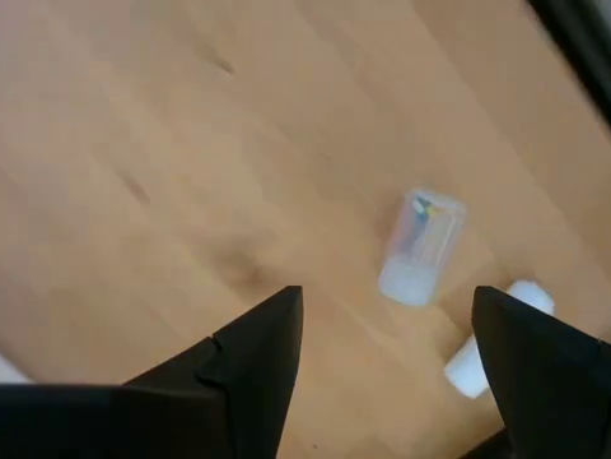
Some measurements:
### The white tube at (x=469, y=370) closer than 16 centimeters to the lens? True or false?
false

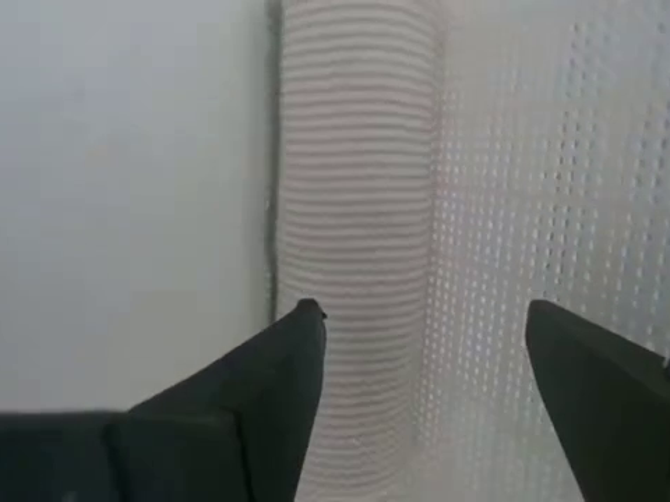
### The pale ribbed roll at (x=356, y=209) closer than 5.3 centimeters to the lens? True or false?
false

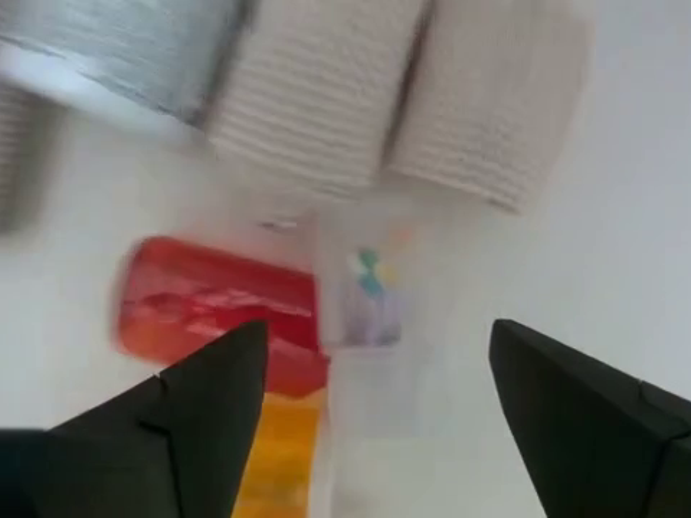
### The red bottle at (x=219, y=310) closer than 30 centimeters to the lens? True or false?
true

